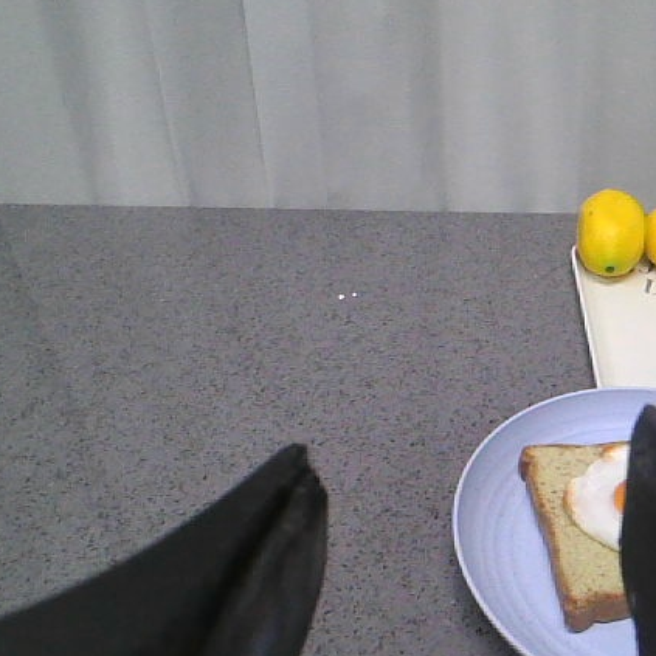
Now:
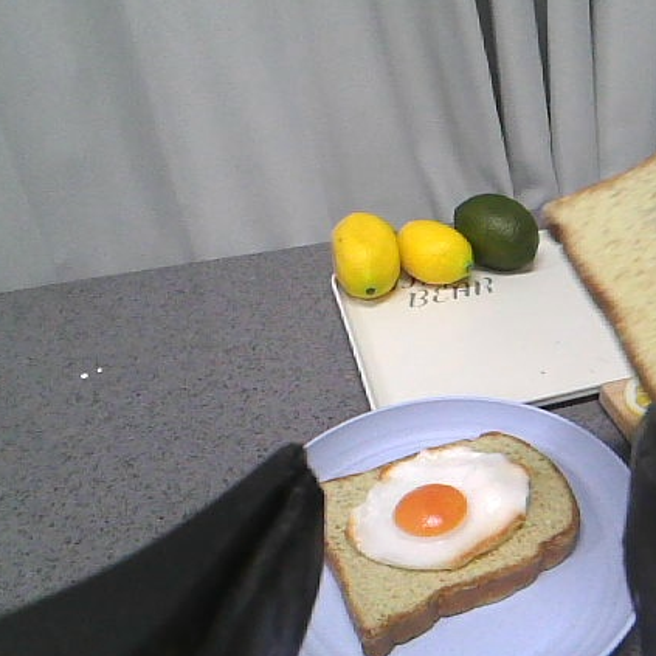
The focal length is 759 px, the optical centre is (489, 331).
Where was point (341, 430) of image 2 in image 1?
[567, 399]
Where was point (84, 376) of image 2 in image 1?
[341, 297]
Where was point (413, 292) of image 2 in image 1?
[650, 278]
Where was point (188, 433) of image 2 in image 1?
[423, 369]
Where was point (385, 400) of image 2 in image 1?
[610, 380]
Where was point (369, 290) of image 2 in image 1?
[609, 268]
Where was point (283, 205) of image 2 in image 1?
[537, 170]
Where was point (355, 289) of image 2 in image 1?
[595, 264]
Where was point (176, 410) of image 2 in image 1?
[414, 345]
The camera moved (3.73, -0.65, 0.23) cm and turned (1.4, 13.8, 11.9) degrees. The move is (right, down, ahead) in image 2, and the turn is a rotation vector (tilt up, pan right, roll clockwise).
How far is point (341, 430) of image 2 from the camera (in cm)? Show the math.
Same point in image 1: (567, 399)
Lens distortion: small
Corrected for the turn = (567, 399) rotated by (-1.4, -13.8, -11.9) degrees = (399, 419)
Parallax in x = 399 - 341 = 58 px
Pixels from centre = 399 - 489 = -90 px
Depth = (focal length * move right - pixels from centre * move ahead) / parallax = (759 * 3.73 - (-90) * 0.23) / 58 = (2831.07 - (-20.7)) / 58 = 2851.77 / 58 = 49.2 cm
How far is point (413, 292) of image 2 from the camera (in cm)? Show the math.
Same point in image 1: (650, 278)
Lens distortion: small
Corrected for the turn = (650, 278) rotated by (-1.4, -13.8, -11.9) degrees = (454, 285)
Parallax in x = 454 - 413 = 41 px
Pixels from centre = 454 - 489 = -35 px
Depth = (focal length * move right - pixels from centre * move ahead) / parallax = (759 * 3.73 - (-35) * 0.23) / 41 = (2831.07 - (-8.05)) / 41 = 2839.12 / 41 = 69.2 cm
